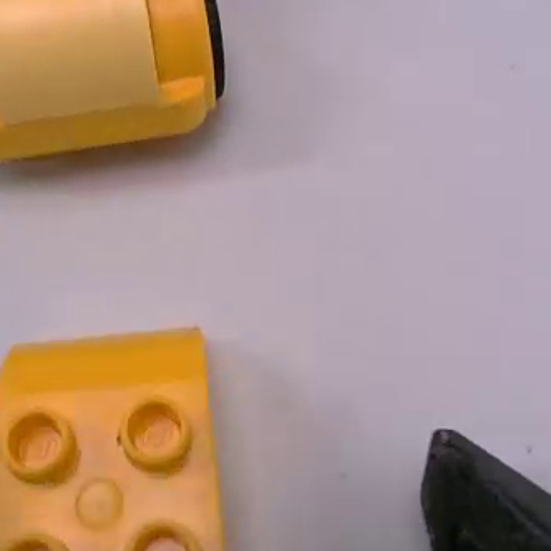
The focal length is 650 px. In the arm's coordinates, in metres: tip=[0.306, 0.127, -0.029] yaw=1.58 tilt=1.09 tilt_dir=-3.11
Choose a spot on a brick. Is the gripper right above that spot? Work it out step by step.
Brick: at (100, 490)
Going straight down, the gripper lands at: (187, 470)
Error right in the image ≈ -0.010 m
Error up in the image ≈ -0.006 m
Image right, in the arm's axes = (cos(yaw), sin(yaw)) = (cos(1.58), sin(1.58)) = (-0.009, 1.000)
Image up, in the arm's axes = (-sin(yaw), cos(yaw)) = (-1.000, -0.009)
Move = error right · image right + error up · image up = -0.010 · (-0.009, 1.000) + (-0.006) · (-1.000, -0.009) = (0.006, -0.010) m
New position = tip + move = (0.306, 0.127) + (0.006, -0.010) = (0.312, 0.117) m
Length of the move = √(0.006² + (-0.010)²) = 0.012 m
Lined up (within 0.02 m)? 0.012 < 0.02, so yes
